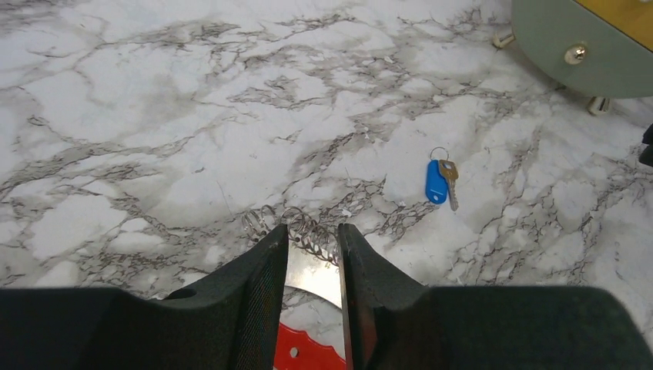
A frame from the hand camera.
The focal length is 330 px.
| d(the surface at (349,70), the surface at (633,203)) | 36.0 cm. |
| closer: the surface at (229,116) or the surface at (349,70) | The surface at (229,116). |
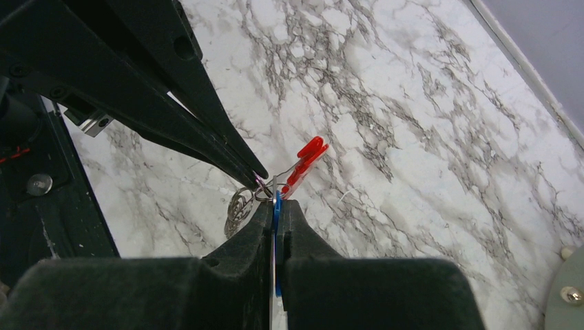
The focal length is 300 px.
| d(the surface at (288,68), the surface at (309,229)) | 41.7 cm. |
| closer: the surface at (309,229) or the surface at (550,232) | The surface at (309,229). |
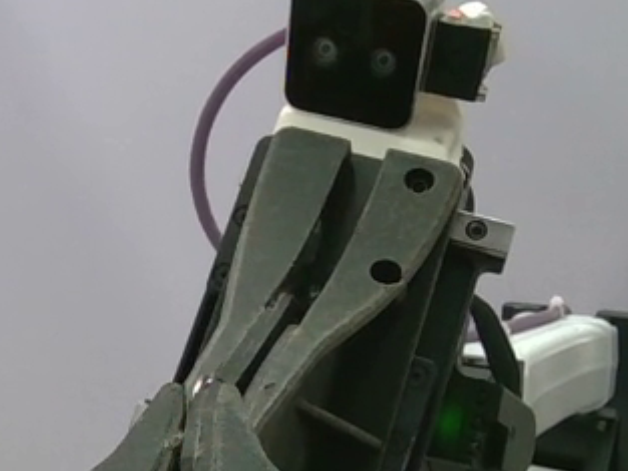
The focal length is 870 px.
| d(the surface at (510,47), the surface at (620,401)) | 37.8 cm. |
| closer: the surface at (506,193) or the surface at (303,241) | The surface at (303,241). |
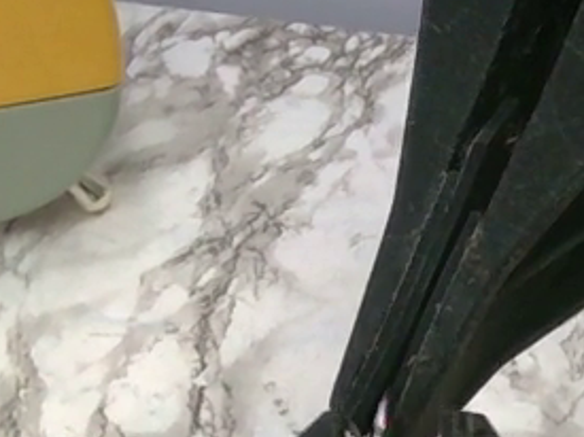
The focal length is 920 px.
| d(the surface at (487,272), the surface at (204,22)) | 67.5 cm. |
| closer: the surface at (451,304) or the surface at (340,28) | The surface at (451,304). |
